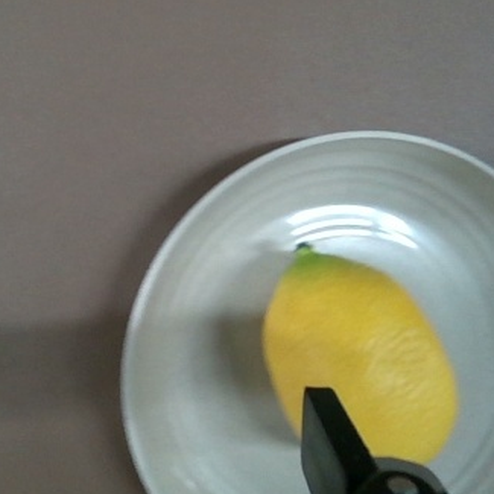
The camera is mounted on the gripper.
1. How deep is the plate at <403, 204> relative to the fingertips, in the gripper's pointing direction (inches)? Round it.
The plate at <403, 204>: 4 inches.
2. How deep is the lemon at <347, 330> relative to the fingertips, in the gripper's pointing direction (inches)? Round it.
The lemon at <347, 330>: 2 inches.
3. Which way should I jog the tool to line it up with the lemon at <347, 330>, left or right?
The lemon at <347, 330>? right.
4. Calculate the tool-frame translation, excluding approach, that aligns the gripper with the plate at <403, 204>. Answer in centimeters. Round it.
The gripper should go 11 centimeters right and 5 centimeters up.
